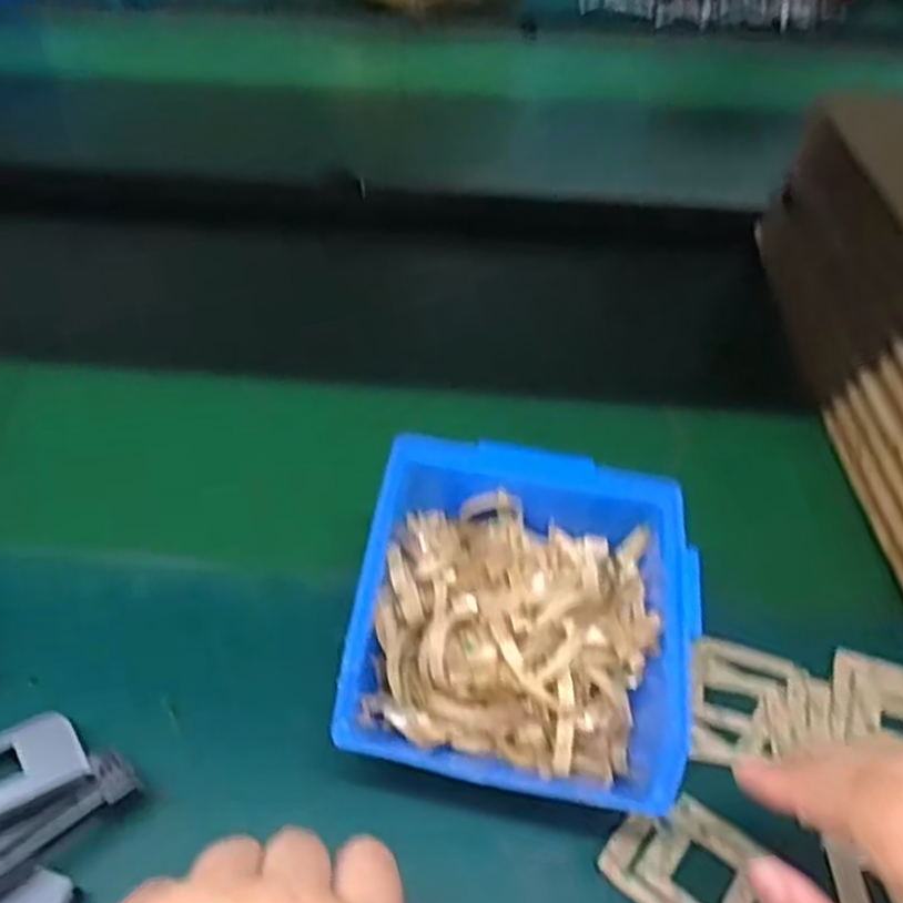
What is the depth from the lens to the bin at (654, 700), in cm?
35.5
